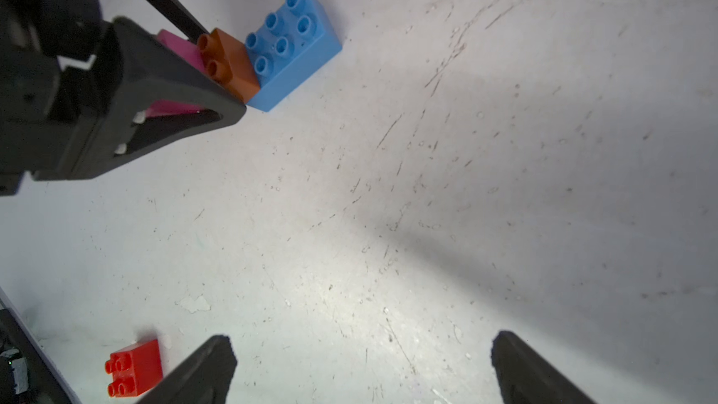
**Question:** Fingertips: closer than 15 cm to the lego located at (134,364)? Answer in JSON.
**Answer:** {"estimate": false}

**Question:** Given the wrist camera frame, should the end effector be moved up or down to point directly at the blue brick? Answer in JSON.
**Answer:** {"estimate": "up"}

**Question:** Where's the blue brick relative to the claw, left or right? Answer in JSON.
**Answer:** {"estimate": "left"}

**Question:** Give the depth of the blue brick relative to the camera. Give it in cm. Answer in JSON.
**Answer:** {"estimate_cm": 15.4}

